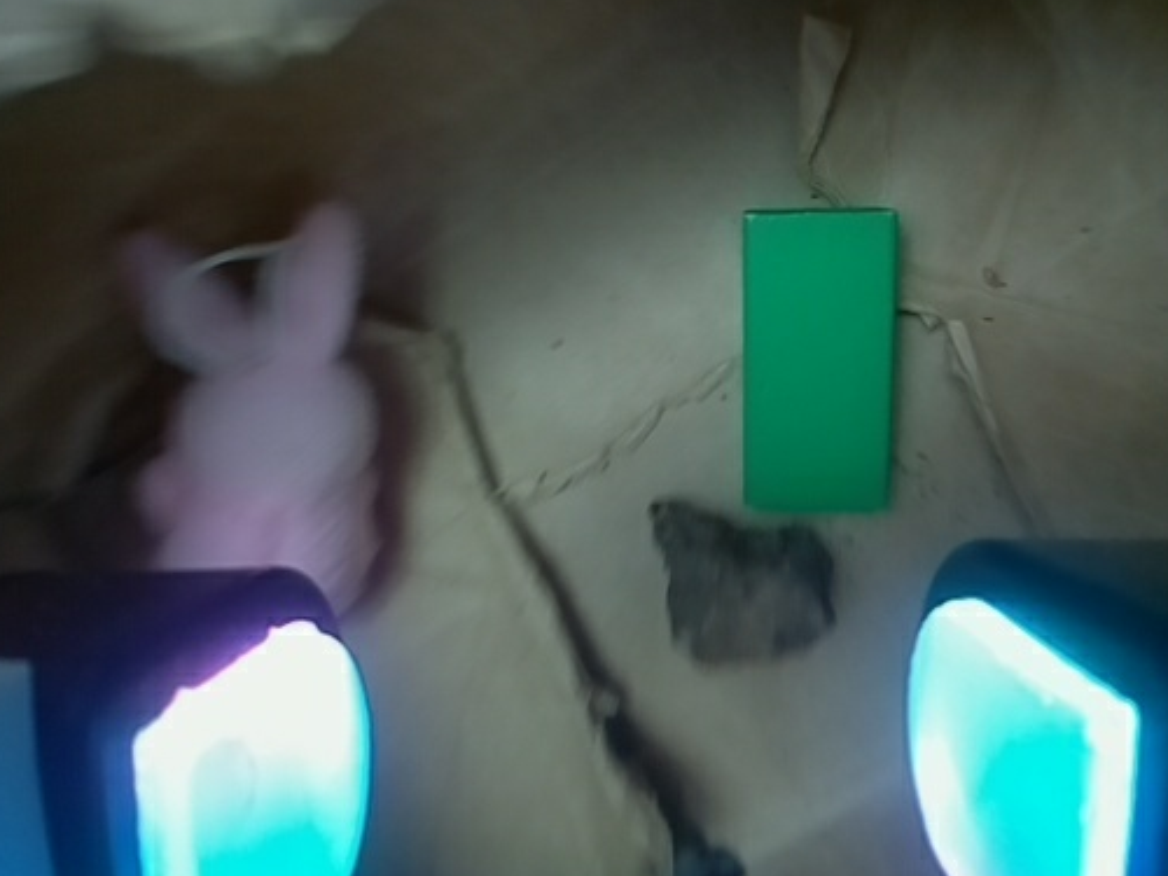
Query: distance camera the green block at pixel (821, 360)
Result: 0.152 metres
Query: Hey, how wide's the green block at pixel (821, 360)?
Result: 0.030 metres
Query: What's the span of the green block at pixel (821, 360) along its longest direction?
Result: 0.061 metres
